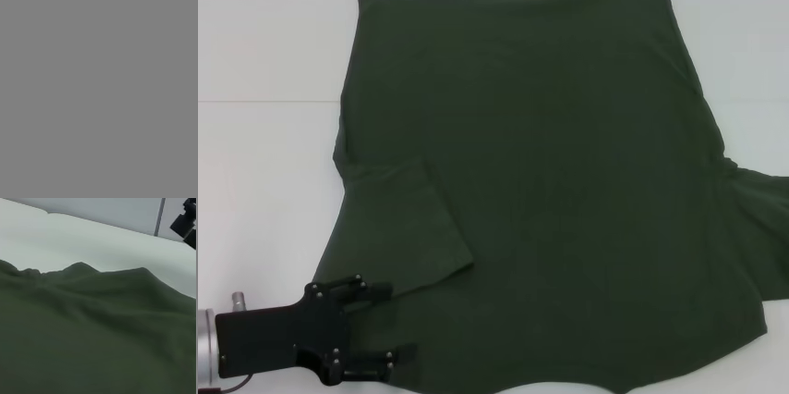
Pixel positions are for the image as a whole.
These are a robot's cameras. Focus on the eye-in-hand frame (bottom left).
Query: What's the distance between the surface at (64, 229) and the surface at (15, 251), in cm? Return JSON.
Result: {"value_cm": 14.7}
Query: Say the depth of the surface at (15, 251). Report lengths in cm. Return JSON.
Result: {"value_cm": 69.6}
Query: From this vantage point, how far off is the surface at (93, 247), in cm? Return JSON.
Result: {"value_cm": 76.6}
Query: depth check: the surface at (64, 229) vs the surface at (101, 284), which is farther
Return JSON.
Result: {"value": "surface at (64, 229)"}
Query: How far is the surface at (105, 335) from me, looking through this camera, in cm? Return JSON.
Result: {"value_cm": 50.5}
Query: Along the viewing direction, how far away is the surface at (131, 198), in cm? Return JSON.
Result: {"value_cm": 86.9}
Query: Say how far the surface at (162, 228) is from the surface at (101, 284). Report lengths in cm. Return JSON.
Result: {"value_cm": 29.8}
